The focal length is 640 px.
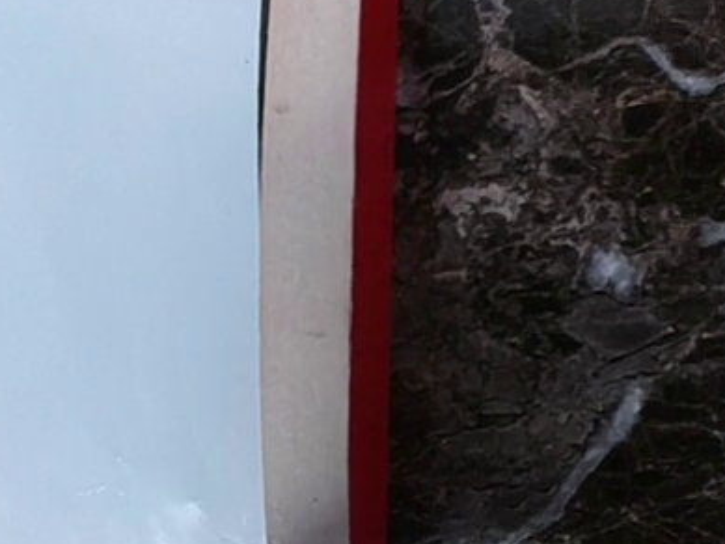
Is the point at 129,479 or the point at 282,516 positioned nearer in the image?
the point at 282,516

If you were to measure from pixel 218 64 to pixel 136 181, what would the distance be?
30 millimetres

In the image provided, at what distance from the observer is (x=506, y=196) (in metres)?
0.106

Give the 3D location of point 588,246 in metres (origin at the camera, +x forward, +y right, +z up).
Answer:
(0.102, 0.037, 0.005)

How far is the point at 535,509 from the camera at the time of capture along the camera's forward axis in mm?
105

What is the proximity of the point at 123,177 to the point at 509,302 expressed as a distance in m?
0.086

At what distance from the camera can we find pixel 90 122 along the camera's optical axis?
0.136 metres

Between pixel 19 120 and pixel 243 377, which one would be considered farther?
pixel 19 120

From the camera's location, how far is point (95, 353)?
13.7cm

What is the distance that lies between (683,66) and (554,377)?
0.191ft

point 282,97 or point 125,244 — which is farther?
point 125,244

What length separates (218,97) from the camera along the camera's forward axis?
124mm

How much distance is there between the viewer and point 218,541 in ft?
0.418

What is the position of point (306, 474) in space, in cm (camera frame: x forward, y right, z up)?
(9.8, -0.9, -3.2)

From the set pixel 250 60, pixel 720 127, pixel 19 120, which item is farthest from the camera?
pixel 19 120

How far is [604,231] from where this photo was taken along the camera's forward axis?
0.330 feet

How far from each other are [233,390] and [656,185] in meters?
0.088

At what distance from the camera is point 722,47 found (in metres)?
0.093

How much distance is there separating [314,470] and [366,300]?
0.092 feet

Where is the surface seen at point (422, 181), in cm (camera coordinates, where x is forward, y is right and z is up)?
(11.1, 1.0, 1.6)

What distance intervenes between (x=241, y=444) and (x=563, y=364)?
0.065m

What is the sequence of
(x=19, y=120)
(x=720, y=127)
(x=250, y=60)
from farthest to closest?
(x=19, y=120)
(x=250, y=60)
(x=720, y=127)

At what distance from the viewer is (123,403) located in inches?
5.30
